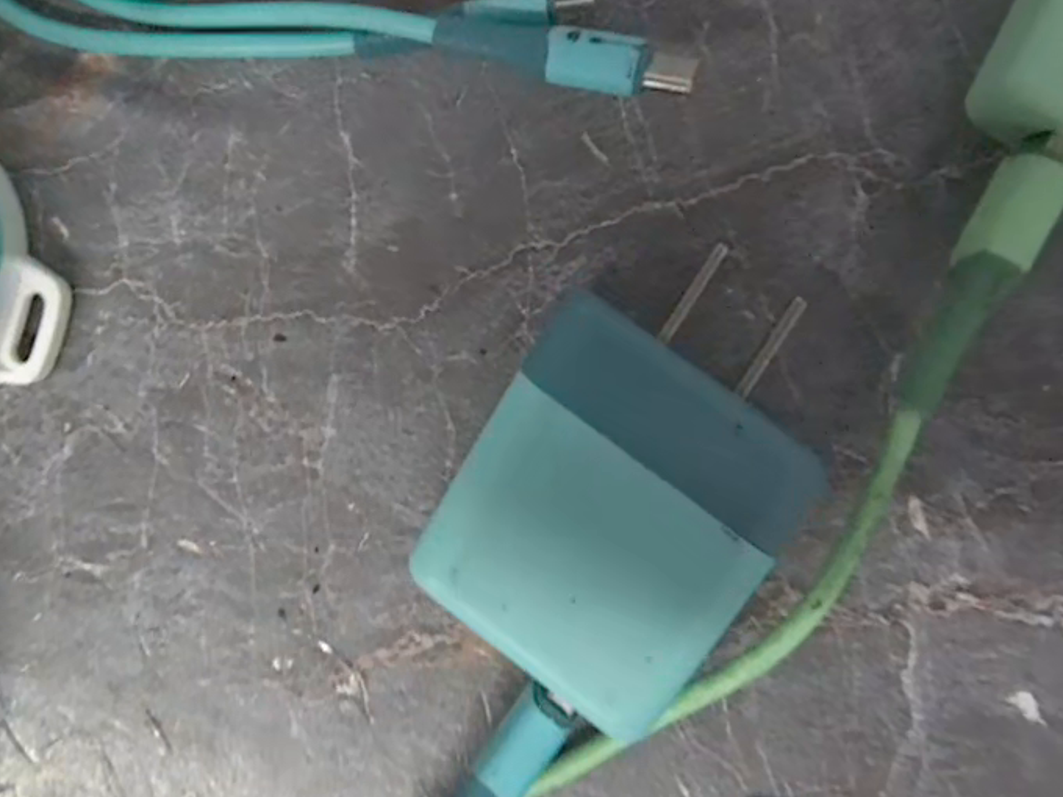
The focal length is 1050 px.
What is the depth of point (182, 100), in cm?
18.0
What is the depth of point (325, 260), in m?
0.177
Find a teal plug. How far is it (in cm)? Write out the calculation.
Pixel: (632, 497)
Edge pixels: (508, 390), (775, 564)
Size in pixels = √((775 - 508)² + (564 - 390)²) = 319 px
Real size ≈ 4.2 cm
Depth = focal length × real size / size in pixels = 1050 × 4.2 / 319 = 13.8 cm
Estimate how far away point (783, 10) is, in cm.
16.4
